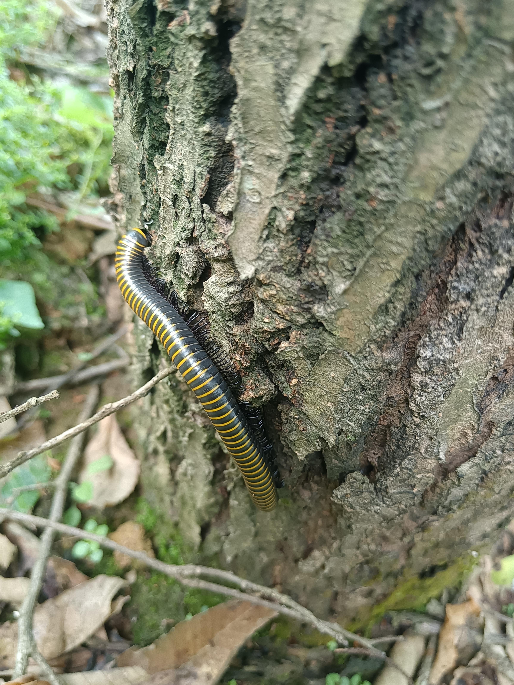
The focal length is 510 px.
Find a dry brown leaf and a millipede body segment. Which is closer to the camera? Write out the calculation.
Dry brown leaf: at (119, 469), depth: about 29.6 cm
Millipede body segment: at (194, 368), depth: about 17.6 cm
Compare the depths: 17.6 < 29.6
Closer: millipede body segment
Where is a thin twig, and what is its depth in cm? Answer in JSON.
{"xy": [45, 549], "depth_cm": 25.2}
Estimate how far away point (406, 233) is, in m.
0.131
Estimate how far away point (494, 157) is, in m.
0.122
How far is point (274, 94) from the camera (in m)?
0.129
